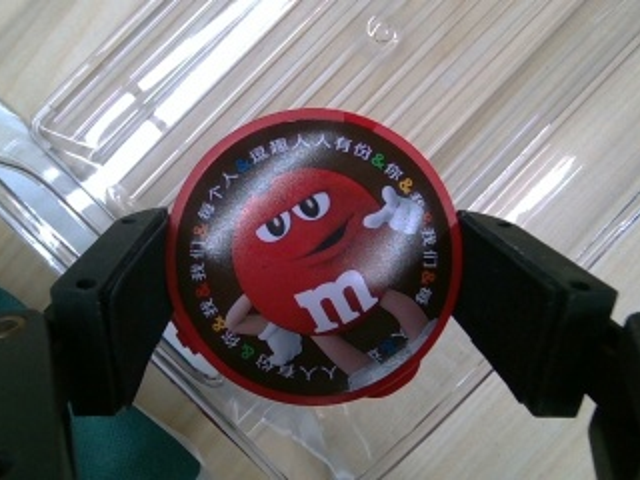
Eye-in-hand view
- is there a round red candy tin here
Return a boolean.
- true
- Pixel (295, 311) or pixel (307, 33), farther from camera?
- pixel (307, 33)
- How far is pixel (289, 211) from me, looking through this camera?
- roughly 3.6 in
